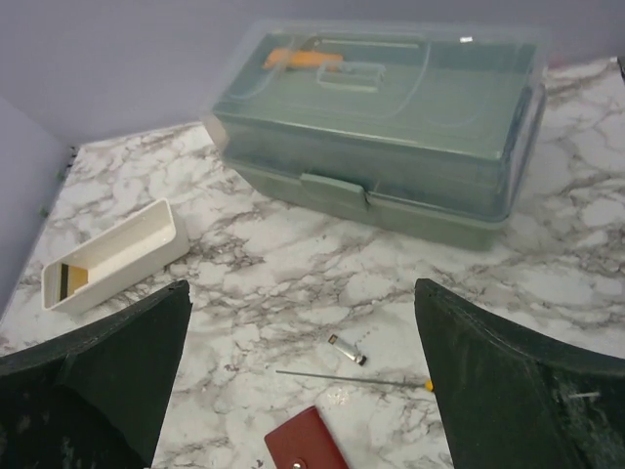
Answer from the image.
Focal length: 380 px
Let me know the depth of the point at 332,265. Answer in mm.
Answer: 587 millimetres
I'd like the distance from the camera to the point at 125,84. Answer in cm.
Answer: 76.7 centimetres
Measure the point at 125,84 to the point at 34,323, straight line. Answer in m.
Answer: 0.497 metres
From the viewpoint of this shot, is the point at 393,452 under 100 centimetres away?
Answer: yes
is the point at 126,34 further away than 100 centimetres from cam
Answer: no
